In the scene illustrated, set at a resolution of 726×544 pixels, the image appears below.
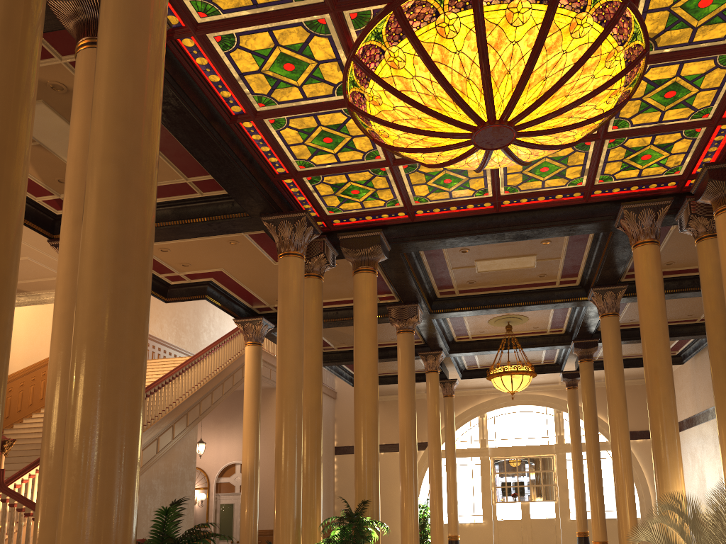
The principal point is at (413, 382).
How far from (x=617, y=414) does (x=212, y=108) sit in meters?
8.38

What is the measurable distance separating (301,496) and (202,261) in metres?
4.96

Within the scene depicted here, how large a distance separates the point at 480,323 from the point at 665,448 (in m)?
7.63

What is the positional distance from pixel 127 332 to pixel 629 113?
5.99 m

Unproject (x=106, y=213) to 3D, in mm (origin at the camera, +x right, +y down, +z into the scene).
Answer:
(-1563, -856, 3136)

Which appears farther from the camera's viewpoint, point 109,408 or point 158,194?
point 158,194

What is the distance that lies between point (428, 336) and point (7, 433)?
9429 millimetres

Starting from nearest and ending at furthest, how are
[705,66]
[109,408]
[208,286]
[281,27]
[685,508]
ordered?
[109,408]
[281,27]
[705,66]
[685,508]
[208,286]

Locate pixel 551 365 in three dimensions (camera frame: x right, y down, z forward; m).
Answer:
(4.49, -0.53, 19.74)

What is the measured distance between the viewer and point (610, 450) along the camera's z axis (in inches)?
922

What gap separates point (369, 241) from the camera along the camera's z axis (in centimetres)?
885

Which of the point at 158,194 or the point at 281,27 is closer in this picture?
the point at 281,27

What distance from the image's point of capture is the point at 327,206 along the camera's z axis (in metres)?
8.70

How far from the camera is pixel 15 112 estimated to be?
3.50 meters

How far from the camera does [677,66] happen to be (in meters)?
6.10

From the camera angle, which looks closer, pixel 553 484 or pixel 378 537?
pixel 378 537

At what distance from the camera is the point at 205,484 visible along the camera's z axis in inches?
761

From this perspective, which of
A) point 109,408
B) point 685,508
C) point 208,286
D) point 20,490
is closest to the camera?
point 109,408

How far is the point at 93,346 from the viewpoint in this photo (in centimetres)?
301

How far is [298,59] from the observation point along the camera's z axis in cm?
581

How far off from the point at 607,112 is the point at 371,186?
124 inches

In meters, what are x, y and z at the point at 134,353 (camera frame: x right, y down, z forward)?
(-1.40, -0.14, 3.10)

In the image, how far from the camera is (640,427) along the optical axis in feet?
77.2
